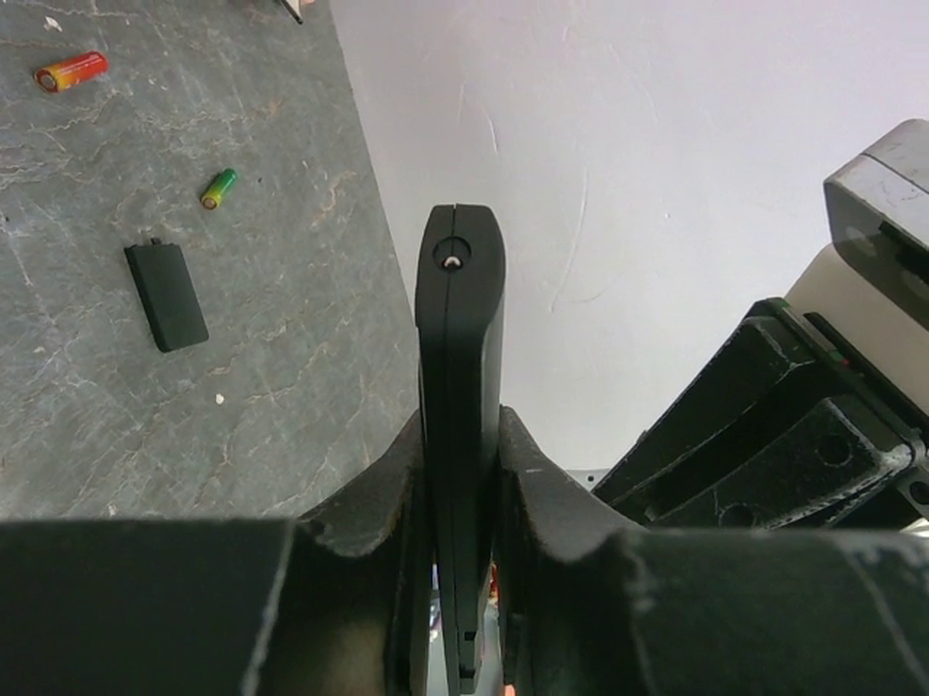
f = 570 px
Is the small black battery cover at <166, 295> nearer to the camera than the slim black remote control at <460, 377>, or the other way round?
A) the small black battery cover
B) the slim black remote control
B
Looking at this photo, what's the depth of the green battery at <218, 187>?
A) 36.7 cm
B) 78.4 cm
C) 357.7 cm
D) 167.5 cm
A
Depth estimate for the red battery at <71, 70>, please.
A) 26.5 cm
B) 16.4 cm
A
